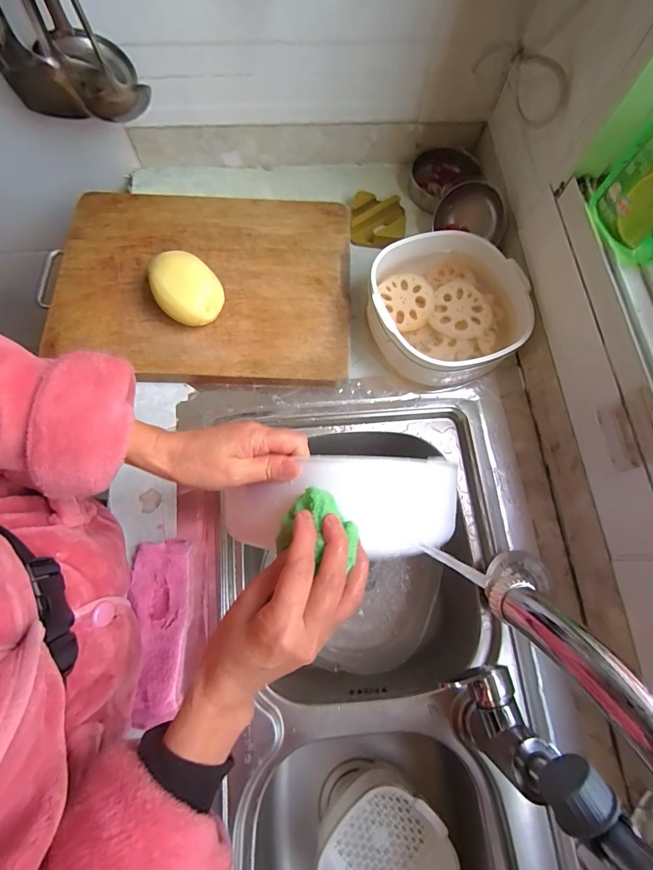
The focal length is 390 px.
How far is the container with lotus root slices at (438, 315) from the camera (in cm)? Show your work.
Edge pixels: (366, 311), (534, 311)
Actual size ≈ 23.3 cm
Size in the image = 534 − 366 = 168 px
Distance = focal length × actual size / size in the image = 390 × 23.3 / 168 = 54.1 cm
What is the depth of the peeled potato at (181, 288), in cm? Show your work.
Edge pixels: (150, 288), (223, 289)
Actual size ≈ 9.8 cm
Size in the image = √((223 − 150)² + (289 − 288)²) = 73 px
Distance = focal length × actual size / size in the image = 390 × 9.8 / 73 = 52.4 cm
